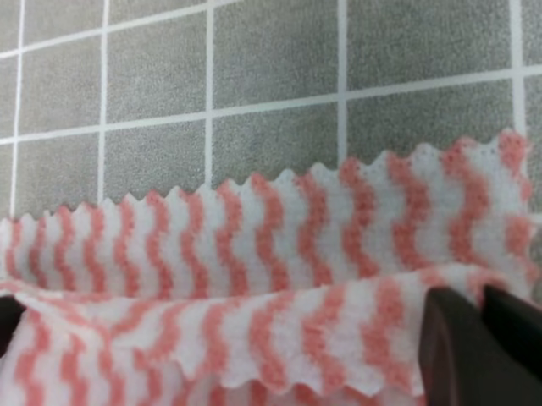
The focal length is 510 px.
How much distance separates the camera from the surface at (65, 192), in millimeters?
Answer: 203 mm.
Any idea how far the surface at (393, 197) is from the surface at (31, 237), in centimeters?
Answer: 14 cm.
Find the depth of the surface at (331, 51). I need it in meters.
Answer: 0.16 m.
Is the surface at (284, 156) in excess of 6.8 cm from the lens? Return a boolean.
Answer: True
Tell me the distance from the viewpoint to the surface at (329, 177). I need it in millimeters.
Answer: 157 mm.
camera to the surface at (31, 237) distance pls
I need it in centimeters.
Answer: 21 cm.
